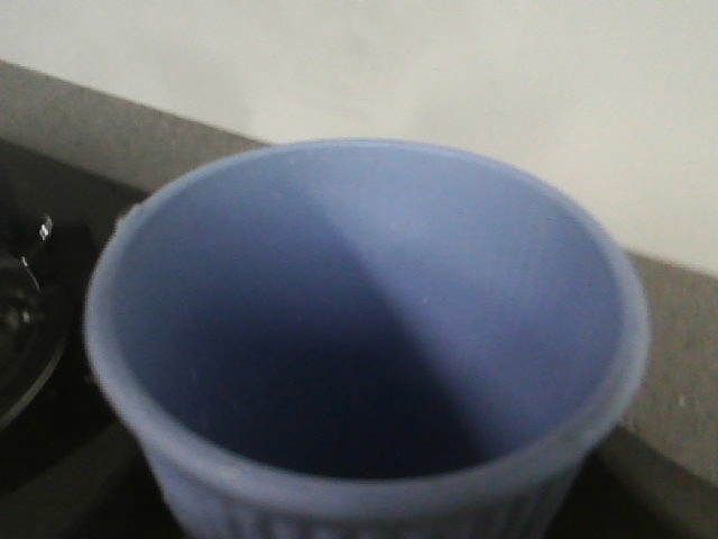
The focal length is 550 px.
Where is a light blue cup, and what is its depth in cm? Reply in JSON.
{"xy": [367, 339], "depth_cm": 13.0}
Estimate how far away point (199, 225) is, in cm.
10.6
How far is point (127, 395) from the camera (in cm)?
6.3
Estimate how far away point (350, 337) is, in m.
0.130
